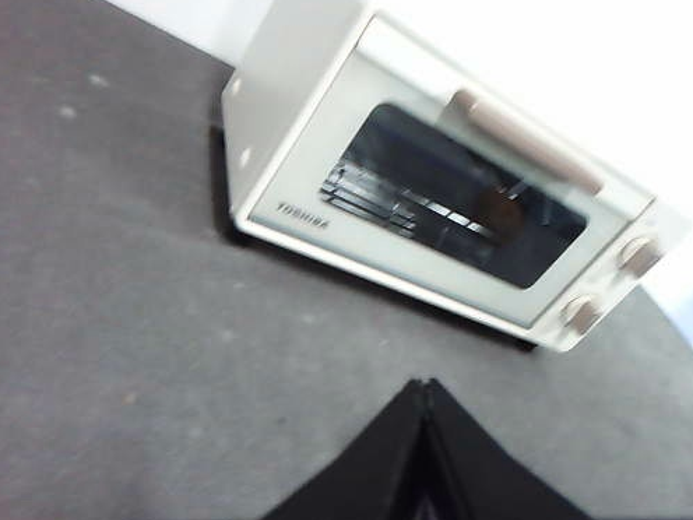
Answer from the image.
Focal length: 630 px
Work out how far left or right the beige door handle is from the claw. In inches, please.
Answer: right: 3.3 in
